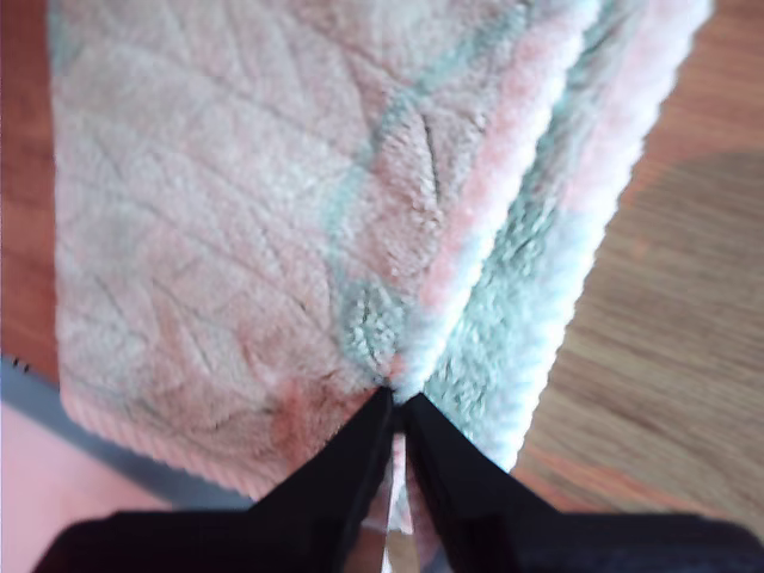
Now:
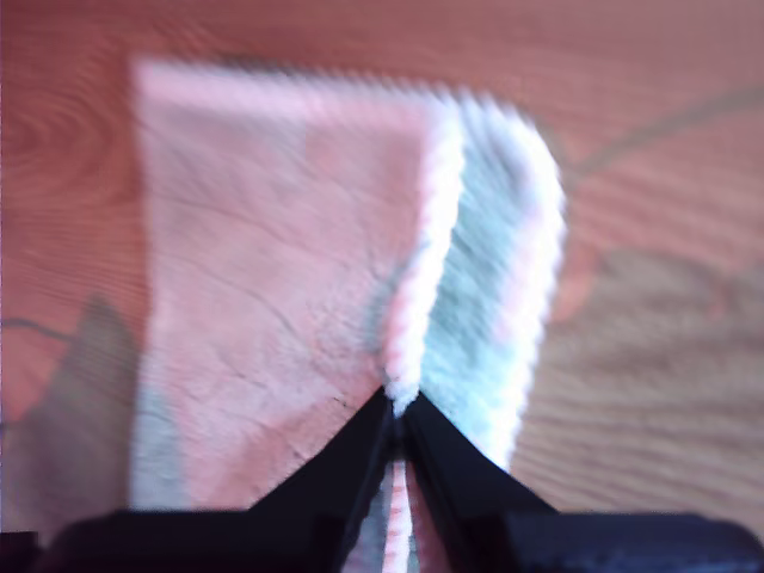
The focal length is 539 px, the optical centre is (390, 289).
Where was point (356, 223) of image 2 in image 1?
out of view
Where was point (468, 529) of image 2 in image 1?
on the gripper
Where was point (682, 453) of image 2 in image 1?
out of view
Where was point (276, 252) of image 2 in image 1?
out of view
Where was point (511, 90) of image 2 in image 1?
out of view
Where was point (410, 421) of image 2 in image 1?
on the gripper
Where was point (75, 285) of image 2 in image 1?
out of view
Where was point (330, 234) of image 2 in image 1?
out of view
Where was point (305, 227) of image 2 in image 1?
out of view
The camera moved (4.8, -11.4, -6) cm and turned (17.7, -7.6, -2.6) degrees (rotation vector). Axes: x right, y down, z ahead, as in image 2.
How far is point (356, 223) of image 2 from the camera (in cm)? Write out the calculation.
In image 1: out of view, so can't triangulate
Estimated depth ≈ 15.9 cm
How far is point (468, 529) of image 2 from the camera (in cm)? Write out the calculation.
In image 1: it moves with the camera, so can't triangulate
Estimated depth ≈ 6.9 cm
